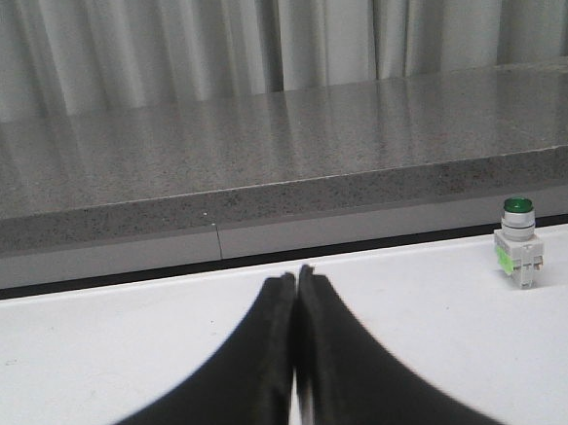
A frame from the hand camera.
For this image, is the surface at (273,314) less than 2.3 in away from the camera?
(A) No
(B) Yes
A
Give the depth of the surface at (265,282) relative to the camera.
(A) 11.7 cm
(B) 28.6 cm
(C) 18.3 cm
A
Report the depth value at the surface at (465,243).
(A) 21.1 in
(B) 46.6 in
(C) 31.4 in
A
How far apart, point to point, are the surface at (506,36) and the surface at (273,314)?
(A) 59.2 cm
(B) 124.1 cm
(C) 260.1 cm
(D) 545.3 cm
B
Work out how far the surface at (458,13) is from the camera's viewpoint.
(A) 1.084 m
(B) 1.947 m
A
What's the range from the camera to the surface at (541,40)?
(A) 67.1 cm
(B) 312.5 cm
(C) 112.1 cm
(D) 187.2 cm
C
